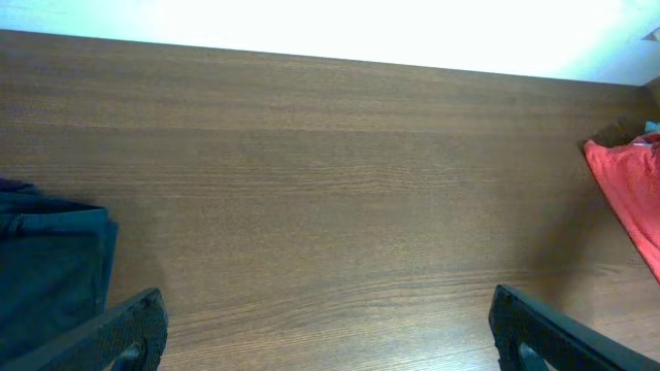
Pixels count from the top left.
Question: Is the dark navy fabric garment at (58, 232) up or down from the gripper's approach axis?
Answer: Down

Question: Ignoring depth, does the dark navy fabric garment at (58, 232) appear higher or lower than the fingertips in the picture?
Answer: Higher

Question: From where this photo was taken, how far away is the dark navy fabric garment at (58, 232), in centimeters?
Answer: Approximately 32.7cm

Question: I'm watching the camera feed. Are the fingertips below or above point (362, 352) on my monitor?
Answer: Above

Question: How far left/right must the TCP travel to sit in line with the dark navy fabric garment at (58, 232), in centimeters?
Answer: Left: 26.9cm

